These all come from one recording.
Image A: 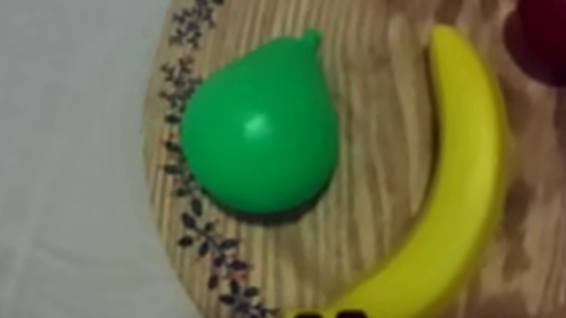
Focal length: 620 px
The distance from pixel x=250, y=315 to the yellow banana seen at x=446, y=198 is 10.9 cm.
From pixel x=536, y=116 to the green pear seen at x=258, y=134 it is 13.8 cm.
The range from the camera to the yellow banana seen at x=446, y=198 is 25.6 cm.
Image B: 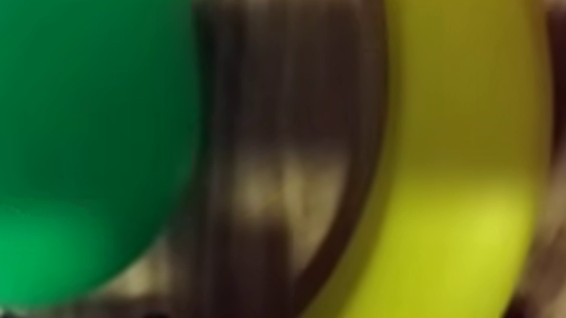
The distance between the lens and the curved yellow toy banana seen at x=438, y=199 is 10.5 cm.
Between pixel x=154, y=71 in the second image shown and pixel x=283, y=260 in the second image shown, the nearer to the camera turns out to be pixel x=154, y=71 in the second image shown.
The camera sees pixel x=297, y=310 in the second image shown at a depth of 14.7 cm.
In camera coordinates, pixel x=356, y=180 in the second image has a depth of 14.0 cm.
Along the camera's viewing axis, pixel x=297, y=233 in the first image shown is 29.8 cm out.
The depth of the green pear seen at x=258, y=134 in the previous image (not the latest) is 24.9 cm.
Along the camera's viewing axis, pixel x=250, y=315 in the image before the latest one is 29.2 cm out.
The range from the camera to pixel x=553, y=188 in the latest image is 14.0 cm.
